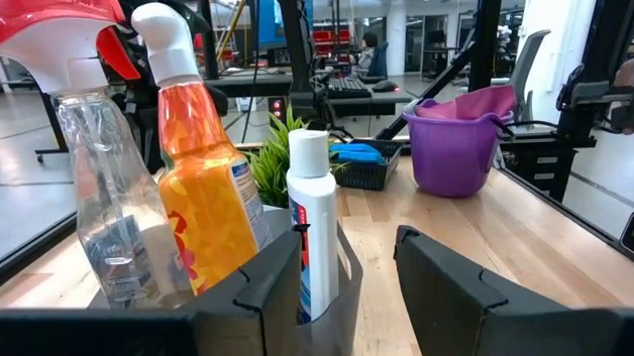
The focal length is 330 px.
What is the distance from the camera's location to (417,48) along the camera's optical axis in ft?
13.586

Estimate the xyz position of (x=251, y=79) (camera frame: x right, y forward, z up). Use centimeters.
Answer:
(-24.3, 122.9, 36.9)

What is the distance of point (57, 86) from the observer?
0.190 meters

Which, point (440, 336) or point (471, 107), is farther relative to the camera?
point (471, 107)

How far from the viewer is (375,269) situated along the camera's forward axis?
369 mm

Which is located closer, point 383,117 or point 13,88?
point 383,117

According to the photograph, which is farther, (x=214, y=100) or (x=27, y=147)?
(x=27, y=147)

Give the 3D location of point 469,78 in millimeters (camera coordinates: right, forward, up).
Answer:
(325, 691, 212)

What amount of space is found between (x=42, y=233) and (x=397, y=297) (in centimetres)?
47.9

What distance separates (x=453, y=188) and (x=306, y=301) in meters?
0.358

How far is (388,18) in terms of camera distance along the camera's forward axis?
3.874 metres

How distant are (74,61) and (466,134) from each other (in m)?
0.449

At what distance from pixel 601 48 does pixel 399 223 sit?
600 millimetres

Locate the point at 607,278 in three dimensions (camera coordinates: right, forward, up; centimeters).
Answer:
(30.2, 33.2, -10.5)

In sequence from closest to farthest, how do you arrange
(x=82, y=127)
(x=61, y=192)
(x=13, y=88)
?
(x=82, y=127) < (x=61, y=192) < (x=13, y=88)

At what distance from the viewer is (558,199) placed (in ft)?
2.489

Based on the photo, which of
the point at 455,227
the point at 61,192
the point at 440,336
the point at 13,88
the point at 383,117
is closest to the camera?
the point at 440,336

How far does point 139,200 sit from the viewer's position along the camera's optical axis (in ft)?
0.738

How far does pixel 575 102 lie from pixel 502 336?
0.860m

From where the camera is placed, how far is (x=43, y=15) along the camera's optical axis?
17.3cm

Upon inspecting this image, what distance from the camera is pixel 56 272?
15.43 inches

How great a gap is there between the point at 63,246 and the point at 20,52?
36.9cm

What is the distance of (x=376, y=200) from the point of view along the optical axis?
537 mm
